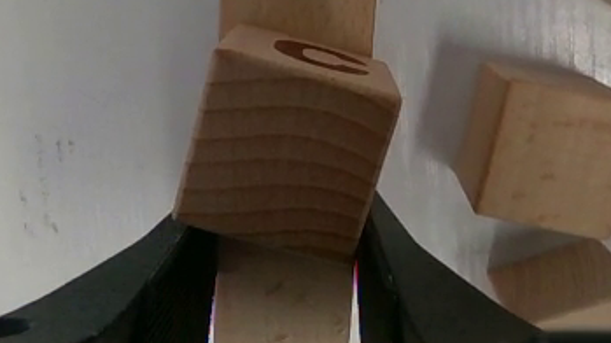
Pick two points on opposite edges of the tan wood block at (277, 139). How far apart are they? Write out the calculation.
Real size ≈ 2.9 cm
Edge pixels: (198, 119), (381, 167)
Apparent size = √((381 - 198)² + (167 - 119)²) = 189 px
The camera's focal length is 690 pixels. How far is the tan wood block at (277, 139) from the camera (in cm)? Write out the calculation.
Distance = focal length · real size / apparent size = 690 · 2.9 / 189 = 10.6 cm
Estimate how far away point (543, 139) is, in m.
0.138
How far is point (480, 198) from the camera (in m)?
0.142
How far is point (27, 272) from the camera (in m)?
0.183
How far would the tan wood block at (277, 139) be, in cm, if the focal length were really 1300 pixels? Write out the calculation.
Distance = focal length · real size / apparent size = 1300 · 2.9 / 189 = 19.9 cm
